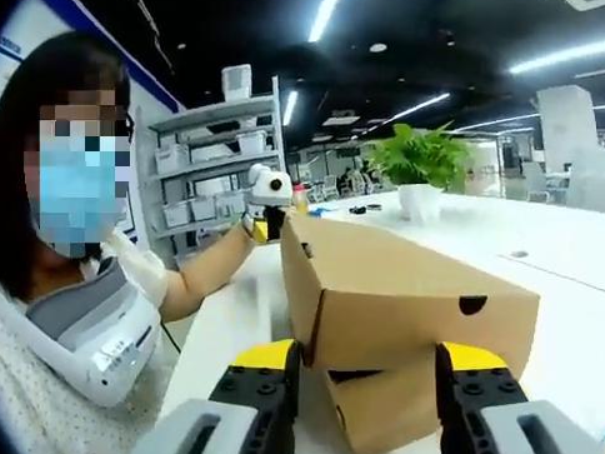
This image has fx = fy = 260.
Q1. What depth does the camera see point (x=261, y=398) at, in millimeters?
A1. around 68 millimeters

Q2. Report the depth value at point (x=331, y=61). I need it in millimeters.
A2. around 3208 millimeters

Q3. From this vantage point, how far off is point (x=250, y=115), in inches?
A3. around 110.3 inches

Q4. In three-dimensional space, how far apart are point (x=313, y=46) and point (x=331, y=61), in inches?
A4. around 19.7 inches

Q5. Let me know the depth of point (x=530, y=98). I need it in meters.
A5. around 3.264 meters

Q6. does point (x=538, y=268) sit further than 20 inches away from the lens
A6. no

